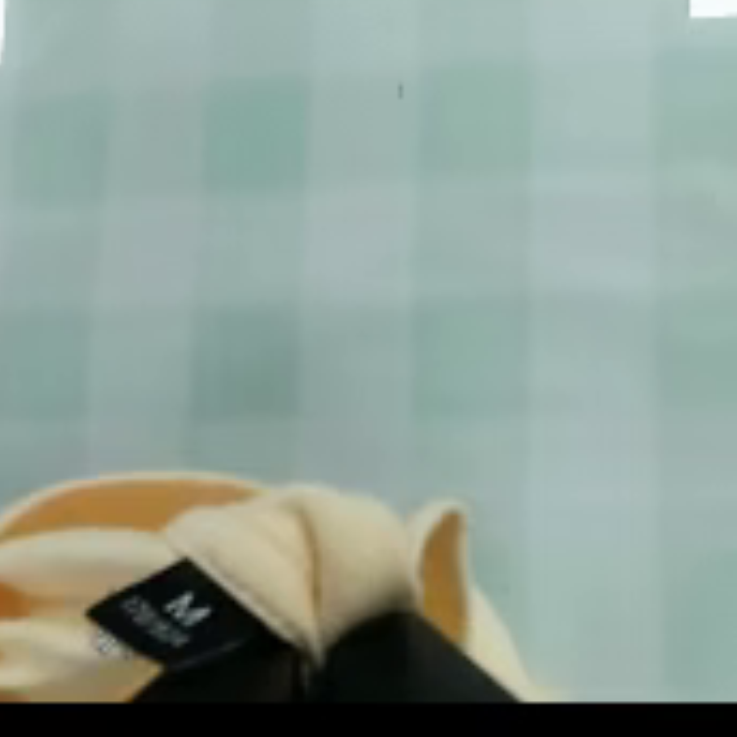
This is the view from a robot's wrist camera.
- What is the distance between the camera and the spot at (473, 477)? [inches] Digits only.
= 12.4
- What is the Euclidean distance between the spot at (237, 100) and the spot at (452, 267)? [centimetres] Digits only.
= 10.4
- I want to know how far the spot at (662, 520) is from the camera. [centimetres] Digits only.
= 30.3
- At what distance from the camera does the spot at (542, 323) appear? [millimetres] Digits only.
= 325
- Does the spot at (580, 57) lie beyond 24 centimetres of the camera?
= Yep.
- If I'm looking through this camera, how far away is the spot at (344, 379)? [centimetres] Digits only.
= 32.8
